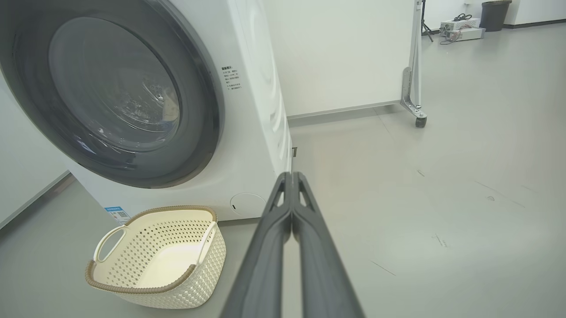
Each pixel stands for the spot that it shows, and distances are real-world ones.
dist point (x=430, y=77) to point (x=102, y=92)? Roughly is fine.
1797 mm.
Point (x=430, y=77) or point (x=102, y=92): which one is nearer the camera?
Point (x=102, y=92).
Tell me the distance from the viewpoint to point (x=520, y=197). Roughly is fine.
562 mm.
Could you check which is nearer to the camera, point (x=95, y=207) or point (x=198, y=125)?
Point (x=198, y=125).
